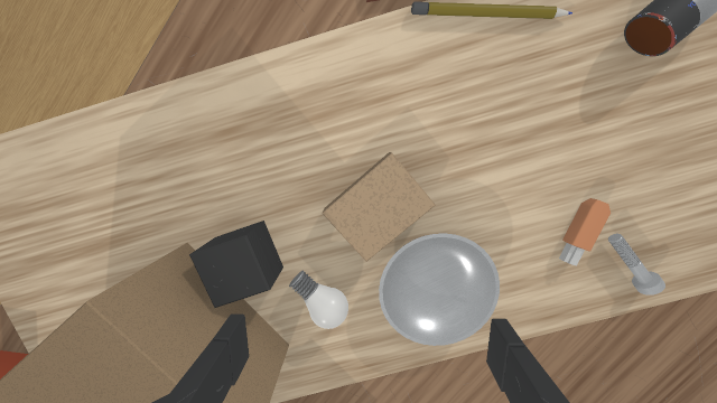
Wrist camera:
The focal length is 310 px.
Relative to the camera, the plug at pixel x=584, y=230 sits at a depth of 241 mm.
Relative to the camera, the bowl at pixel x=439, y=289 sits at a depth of 261 mm.
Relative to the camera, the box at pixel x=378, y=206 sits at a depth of 229 mm.
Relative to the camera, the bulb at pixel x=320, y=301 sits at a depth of 237 mm.
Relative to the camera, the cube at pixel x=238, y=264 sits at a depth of 214 mm.
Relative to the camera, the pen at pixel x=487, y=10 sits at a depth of 217 mm.
